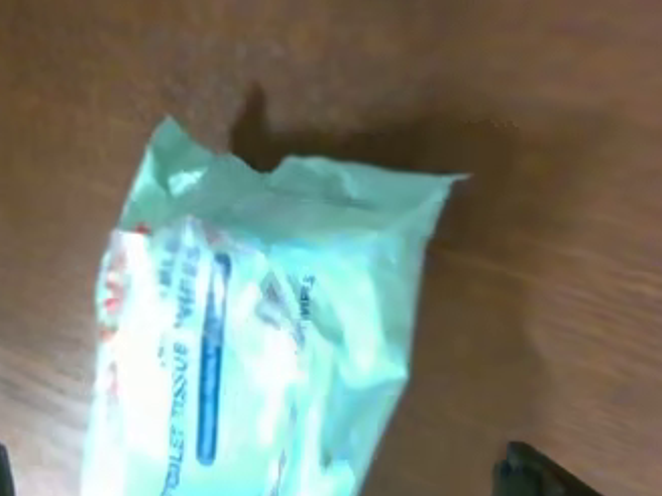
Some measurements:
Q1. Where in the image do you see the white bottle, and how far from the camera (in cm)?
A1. The camera can't see the white bottle from here.

